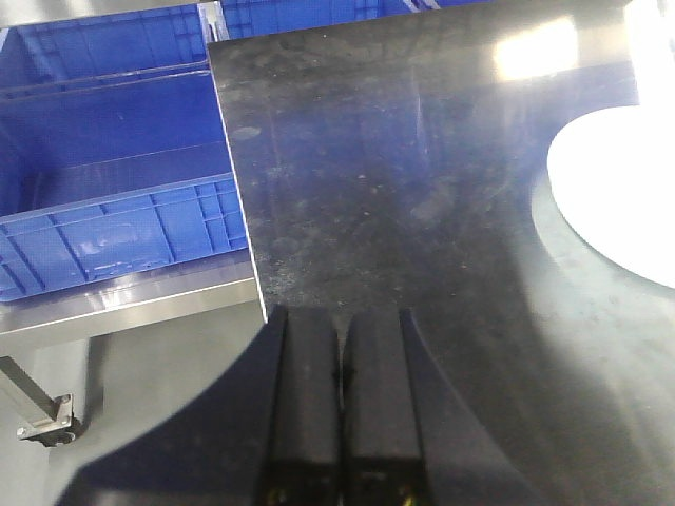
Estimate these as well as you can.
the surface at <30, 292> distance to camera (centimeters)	79
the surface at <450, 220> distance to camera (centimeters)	33
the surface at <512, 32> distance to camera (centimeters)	50
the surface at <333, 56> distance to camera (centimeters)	47
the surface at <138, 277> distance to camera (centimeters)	82
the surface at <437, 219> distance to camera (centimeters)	33
